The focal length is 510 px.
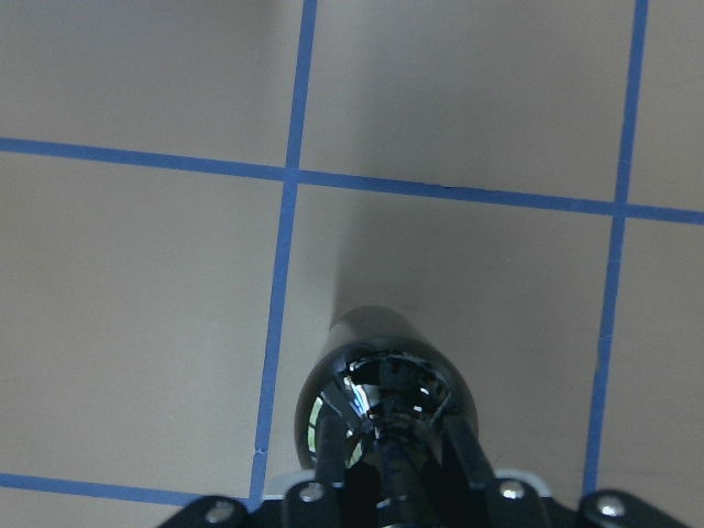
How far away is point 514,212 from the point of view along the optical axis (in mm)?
369

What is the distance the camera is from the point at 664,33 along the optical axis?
0.371 metres

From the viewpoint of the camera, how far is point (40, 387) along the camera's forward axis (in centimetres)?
36.1

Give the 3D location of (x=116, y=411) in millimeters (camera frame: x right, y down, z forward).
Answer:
(-172, 106, 363)

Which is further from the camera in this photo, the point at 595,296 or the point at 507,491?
the point at 595,296

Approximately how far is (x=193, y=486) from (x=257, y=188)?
21.9 centimetres

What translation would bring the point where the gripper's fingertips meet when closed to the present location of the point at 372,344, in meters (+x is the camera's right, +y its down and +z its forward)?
(-0.006, -0.026, 0.041)

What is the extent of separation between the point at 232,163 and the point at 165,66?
0.274 feet

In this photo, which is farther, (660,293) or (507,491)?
(660,293)

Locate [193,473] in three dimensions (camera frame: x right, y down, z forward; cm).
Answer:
(-11.7, 15.1, 36.4)

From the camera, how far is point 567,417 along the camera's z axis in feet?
1.219

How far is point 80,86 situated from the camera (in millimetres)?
360

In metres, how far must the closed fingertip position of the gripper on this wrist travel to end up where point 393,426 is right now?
0.011

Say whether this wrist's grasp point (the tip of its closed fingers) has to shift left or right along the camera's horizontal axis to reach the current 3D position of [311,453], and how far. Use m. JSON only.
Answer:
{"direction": "left", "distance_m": 0.029}

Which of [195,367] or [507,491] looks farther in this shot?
[195,367]

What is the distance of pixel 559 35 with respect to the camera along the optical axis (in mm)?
368

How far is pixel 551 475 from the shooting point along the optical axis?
0.372 meters

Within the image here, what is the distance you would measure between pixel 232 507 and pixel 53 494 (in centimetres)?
33.8

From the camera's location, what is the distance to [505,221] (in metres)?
0.369

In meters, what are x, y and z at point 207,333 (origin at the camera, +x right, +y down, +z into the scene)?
(-0.107, 0.051, 0.364)

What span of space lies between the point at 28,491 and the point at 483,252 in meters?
0.369

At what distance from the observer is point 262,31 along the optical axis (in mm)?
363

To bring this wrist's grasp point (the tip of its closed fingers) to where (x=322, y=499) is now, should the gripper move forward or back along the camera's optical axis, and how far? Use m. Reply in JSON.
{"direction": "back", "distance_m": 0.049}

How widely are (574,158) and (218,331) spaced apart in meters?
0.286

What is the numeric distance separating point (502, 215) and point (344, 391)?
0.225m
